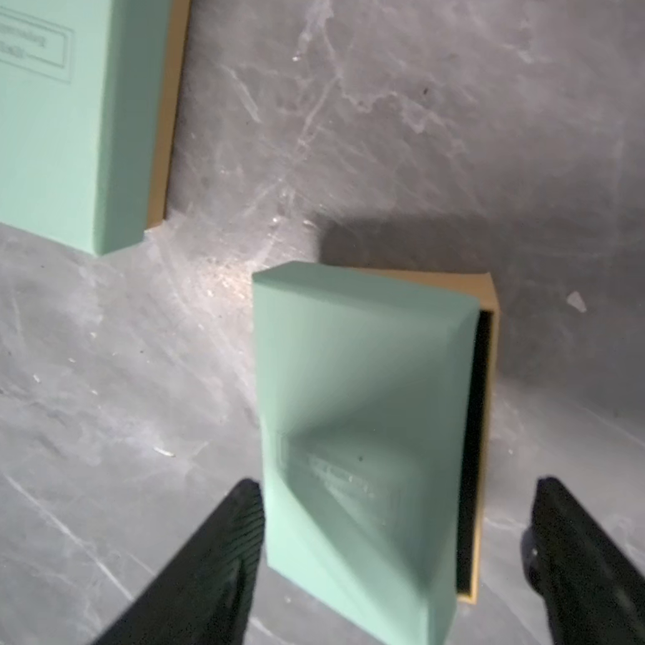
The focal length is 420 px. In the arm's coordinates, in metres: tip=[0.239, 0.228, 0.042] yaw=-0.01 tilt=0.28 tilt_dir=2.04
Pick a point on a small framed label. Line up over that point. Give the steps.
Small framed label: at (27, 42)
Where the gripper would land: (386, 505)
Offset right in the image ≈ -0.076 m
Offset up in the image ≈ 0.092 m
Image right, in the arm's axes = (cos(yaw), sin(yaw)) = (cos(-0.01), sin(-0.01)) = (1.000, -0.010)
Image up, in the arm's axes = (-sin(yaw), cos(yaw)) = (0.010, 1.000)
Move = offset right × image right + offset up × image up = -0.076 × (1.000, -0.010) + 0.092 × (0.010, 1.000) = (-0.075, 0.093) m
New position = tip + move = (0.239, 0.228) + (-0.075, 0.093) = (0.164, 0.321) m
Distance to move = √((-0.075)² + 0.093²) = 0.119 m
Already lined up (within 0.02 m)? 0.119 ≥ 0.02, so no
